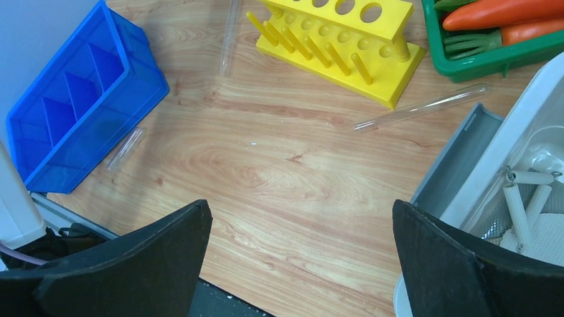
Operator: How far in front of the tool tip does the test tube at <470, 93> sit along the tool axis, ignoring sideways offset (cm)?
Robot: approx. 19.4 centimetres
Operator: How far in front of the tool tip does the small tube at <512, 191> sit along the tool axis, ignoring sideways offset (cm)?
Robot: approx. 6.6 centimetres
Operator: Does the test tube at <470, 93> appear on the right-hand side relative to the gripper?
Robot: yes
Operator: Is the small tube at <512, 191> located at the right of the gripper, in this picture?
Robot: yes
